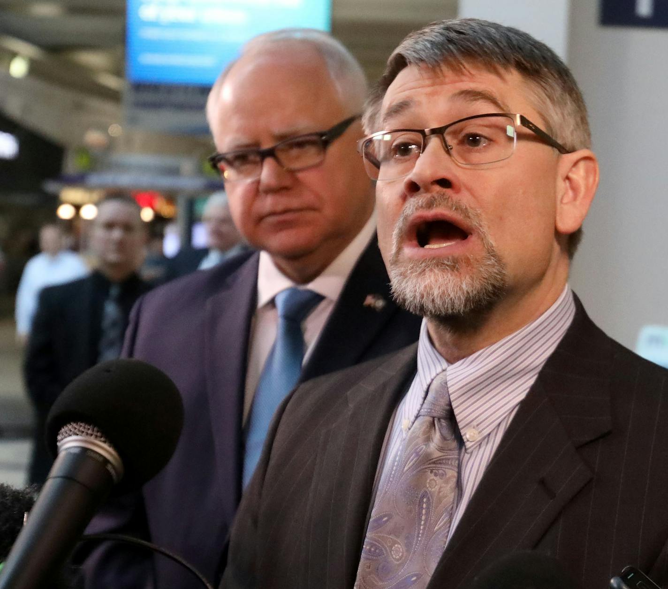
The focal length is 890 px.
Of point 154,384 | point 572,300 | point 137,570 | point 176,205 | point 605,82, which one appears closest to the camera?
point 154,384

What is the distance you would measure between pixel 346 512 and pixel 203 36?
171 inches

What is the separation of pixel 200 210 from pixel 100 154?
248 cm

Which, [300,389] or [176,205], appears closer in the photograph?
[300,389]

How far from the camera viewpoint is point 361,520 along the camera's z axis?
56.6 inches

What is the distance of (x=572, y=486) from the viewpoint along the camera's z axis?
1.30 metres

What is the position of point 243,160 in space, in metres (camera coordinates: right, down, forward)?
(-0.21, -0.32, 2.10)

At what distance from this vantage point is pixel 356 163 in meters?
2.15

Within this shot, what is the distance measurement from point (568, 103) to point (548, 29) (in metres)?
1.23

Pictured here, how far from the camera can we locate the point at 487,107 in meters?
1.48

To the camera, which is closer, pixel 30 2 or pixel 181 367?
pixel 181 367

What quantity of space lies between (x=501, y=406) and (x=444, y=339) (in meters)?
0.16

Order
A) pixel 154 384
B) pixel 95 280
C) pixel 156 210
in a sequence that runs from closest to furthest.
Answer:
1. pixel 154 384
2. pixel 95 280
3. pixel 156 210

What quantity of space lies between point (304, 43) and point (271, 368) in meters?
0.80

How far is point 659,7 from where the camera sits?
272 centimetres

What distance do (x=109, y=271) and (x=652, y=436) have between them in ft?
11.7

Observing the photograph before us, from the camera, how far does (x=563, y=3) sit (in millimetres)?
2643

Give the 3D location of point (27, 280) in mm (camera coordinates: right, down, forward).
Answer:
(-3150, -145, 9148)

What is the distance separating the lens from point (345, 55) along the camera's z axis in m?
2.25

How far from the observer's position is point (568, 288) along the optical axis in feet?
5.21

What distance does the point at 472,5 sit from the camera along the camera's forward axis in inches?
106

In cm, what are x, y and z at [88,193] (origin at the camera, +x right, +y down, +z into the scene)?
(-619, -256, 2250)
